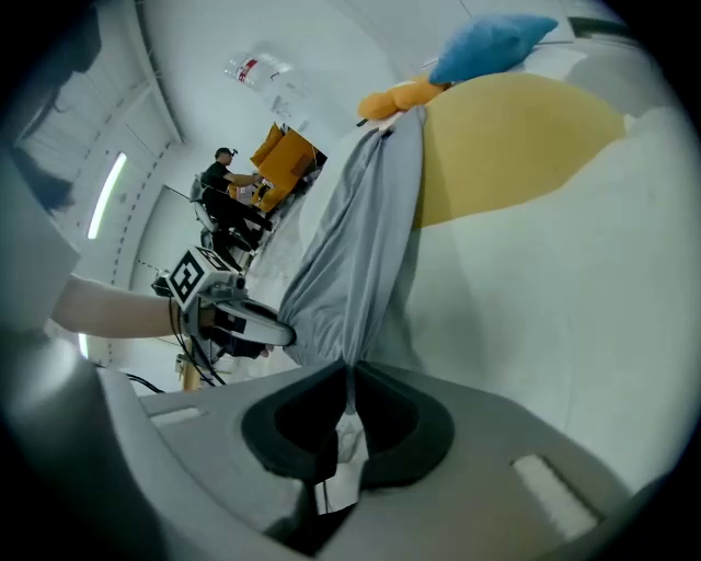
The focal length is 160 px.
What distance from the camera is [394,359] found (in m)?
0.13

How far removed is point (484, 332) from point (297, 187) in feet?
6.27

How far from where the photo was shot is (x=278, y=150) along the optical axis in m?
1.29

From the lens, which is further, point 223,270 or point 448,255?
point 223,270

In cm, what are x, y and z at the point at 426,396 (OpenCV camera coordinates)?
(3.4, 5.3, 6.3)

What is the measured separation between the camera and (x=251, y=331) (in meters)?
0.18

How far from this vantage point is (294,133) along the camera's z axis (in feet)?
4.22

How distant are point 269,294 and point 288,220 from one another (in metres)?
0.90

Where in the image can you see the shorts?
(357, 263)

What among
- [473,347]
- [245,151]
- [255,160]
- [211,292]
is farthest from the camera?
[245,151]

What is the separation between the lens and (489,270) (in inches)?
3.68

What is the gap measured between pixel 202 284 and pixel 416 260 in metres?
0.24

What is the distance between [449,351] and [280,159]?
189.3cm

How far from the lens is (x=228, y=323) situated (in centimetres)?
17.5

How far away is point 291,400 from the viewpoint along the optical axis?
0.06 m

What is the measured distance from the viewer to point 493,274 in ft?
0.30

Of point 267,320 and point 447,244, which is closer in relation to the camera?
point 447,244

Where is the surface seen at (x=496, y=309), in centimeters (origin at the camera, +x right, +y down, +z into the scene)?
(9.2, 1.8, 8.5)
